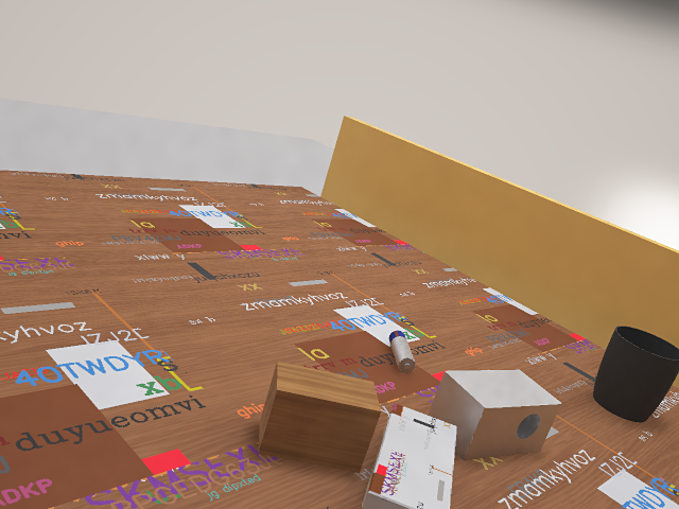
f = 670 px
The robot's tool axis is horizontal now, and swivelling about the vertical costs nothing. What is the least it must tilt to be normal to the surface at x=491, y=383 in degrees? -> 90
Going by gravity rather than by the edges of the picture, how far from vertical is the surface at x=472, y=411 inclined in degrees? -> 0
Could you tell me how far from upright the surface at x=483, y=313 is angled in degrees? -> 90
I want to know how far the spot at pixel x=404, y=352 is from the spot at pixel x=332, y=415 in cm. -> 16.8
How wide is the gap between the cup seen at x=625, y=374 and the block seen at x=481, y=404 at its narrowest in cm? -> 12.2
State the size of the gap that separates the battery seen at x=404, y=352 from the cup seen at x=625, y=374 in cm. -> 17.4
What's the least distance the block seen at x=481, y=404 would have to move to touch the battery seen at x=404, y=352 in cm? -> 5.8
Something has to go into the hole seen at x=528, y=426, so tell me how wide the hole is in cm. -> 2.1
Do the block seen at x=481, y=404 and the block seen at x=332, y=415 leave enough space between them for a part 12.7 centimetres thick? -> nope
